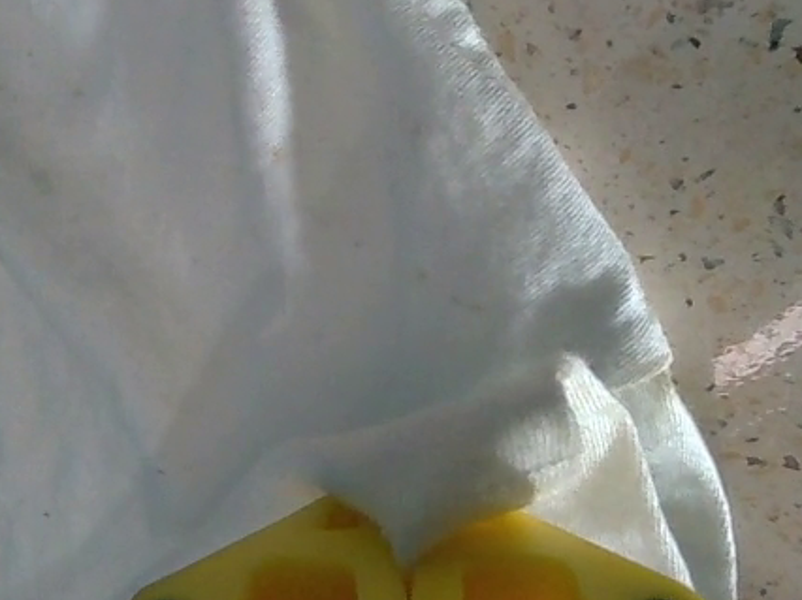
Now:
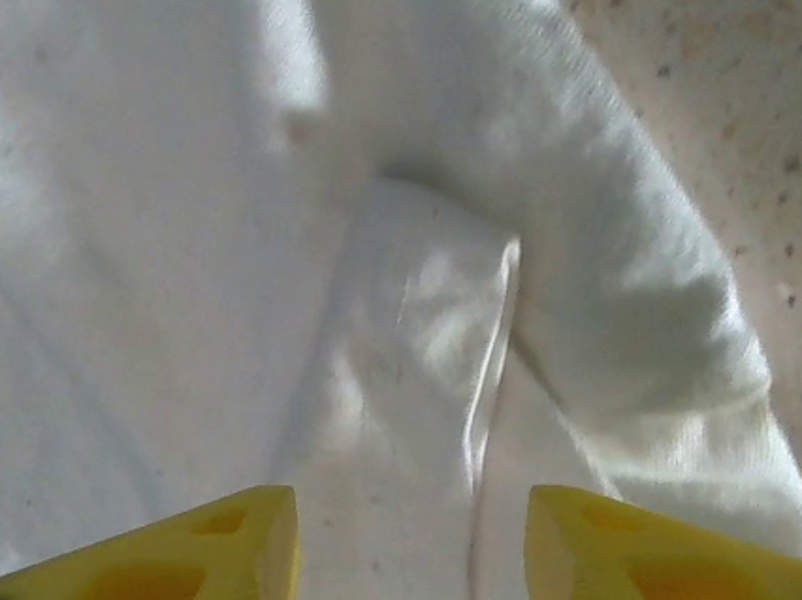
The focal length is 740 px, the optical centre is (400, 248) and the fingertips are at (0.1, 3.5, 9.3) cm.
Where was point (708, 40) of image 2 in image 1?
[603, 80]
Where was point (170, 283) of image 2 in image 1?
[176, 291]
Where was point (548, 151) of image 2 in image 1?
[476, 163]
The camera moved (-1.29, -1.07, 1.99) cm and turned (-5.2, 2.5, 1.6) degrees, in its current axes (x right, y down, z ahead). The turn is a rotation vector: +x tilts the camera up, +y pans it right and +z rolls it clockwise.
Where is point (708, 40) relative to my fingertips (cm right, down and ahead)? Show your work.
In image 1: (603, 80)
Lens distortion: small
Without the rotation = (603, 80) rotated by (5.2, -2.5, -1.6) degrees = (568, 5)
Parallax in x = 568 - 708 = -140 px
Pixels from centre = 568 - 400 = 168 px
Depth = (focal length * move right - pixels from centre * move ahead) / parallax = (740 * (-1.29) - 168 * 1.99) / (-140) = (-954.6 - 334.32) / (-140) = -1288.92 / (-140) = 9.2 cm
Right of the camera = (x - centre x) * depth / focal length = (708 - 400) * 9.2 / 740 = 3.8 cm
Down from the camera = (y - centre y) * depth / focal length = (40 - 248) * 9.2 / 740 = -2.6 cm
Offset = (right, down, depth) - fingertips = (3.8, -2.6, 9.2) - (0.1, 3.5, 9.3) = (3.7, -6.1, -0.1) cm
Would closing now pinch that exact spot? no
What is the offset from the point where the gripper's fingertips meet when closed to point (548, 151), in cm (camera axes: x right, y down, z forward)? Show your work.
In image 1: (476, 163)
Lens distortion: small
Without the rotation = (476, 163) rotated by (5.2, -2.5, -1.6) degrees = (441, 93)
Parallax in x = 441 - 548 = -107 px
Pixels from centre = 441 - 400 = 41 px
Depth = (focal length * move right - pixels from centre * move ahead) / parallax = (740 * (-1.29) - 41 * 1.99) / (-107) = (-954.6 - 81.59) / (-107) = -1036.19 / (-107) = 9.7 cm
Right of the camera = (x - centre x) * depth / focal length = (548 - 400) * 9.7 / 740 = 1.9 cm
Down from the camera = (y - centre y) * depth / focal length = (151 - 248) * 9.7 / 740 = -1.3 cm
Offset = (right, down, depth) - fingertips = (1.9, -1.3, 9.7) - (0.1, 3.5, 9.3) = (1.8, -4.8, 0.4) cm
Would closing now pinch that exact spot? no
